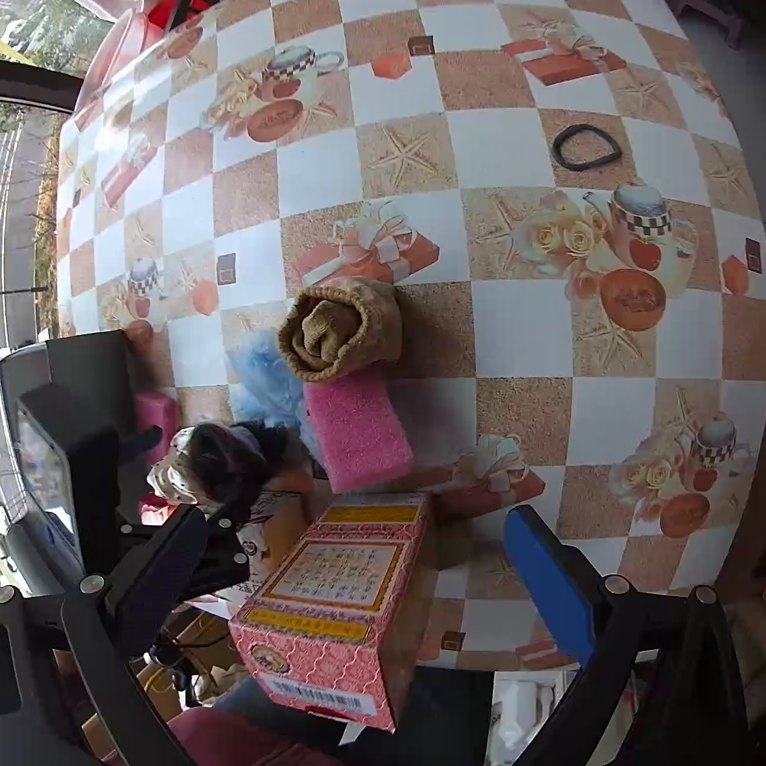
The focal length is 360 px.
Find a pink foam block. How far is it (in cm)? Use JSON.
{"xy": [362, 440], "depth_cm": 19.4}
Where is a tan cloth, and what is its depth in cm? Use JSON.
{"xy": [342, 325], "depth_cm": 17.5}
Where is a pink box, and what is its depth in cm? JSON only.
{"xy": [329, 634], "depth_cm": 13.3}
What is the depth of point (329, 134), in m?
0.22
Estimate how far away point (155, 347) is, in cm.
31.5
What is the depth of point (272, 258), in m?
0.26
